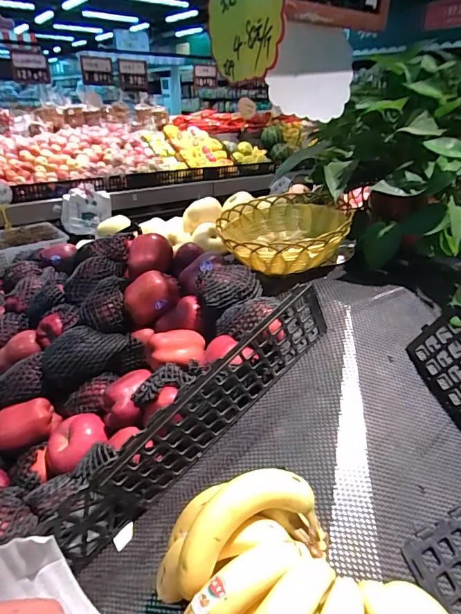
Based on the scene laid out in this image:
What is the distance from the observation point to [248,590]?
33.1 cm

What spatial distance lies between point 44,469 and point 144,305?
0.981 feet

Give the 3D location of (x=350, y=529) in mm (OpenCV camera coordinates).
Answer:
(137, 254, 457)

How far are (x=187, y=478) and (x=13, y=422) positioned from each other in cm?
28.0

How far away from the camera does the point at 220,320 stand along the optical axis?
669mm

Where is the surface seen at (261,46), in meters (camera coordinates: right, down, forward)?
(0.044, -0.361, 0.555)

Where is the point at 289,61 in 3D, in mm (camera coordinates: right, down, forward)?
(99, -411, 669)

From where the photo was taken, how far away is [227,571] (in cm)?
34.4

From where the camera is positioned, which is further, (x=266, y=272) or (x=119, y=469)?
(x=266, y=272)

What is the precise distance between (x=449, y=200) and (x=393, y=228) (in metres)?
0.102

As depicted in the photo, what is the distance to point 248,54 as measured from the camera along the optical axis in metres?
0.585

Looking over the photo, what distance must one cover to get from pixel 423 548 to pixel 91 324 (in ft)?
1.916

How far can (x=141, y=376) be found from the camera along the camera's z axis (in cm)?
64.1

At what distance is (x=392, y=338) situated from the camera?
655mm

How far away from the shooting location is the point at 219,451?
22.94 inches

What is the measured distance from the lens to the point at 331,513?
0.466 m

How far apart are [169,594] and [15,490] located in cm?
23.0

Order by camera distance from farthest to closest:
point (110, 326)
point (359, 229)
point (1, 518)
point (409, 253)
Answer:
point (359, 229) > point (409, 253) > point (110, 326) > point (1, 518)

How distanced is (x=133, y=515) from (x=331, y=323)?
411 mm

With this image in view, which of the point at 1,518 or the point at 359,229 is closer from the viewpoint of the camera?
the point at 1,518

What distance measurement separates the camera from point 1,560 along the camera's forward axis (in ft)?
1.435

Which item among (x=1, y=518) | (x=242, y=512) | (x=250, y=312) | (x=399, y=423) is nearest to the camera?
(x=242, y=512)
